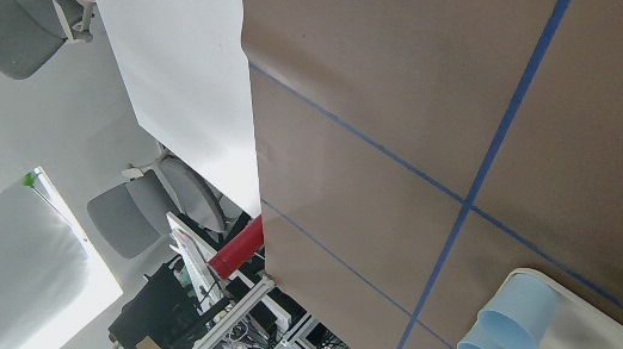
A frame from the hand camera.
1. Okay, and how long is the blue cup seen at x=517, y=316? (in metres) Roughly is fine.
0.10 metres
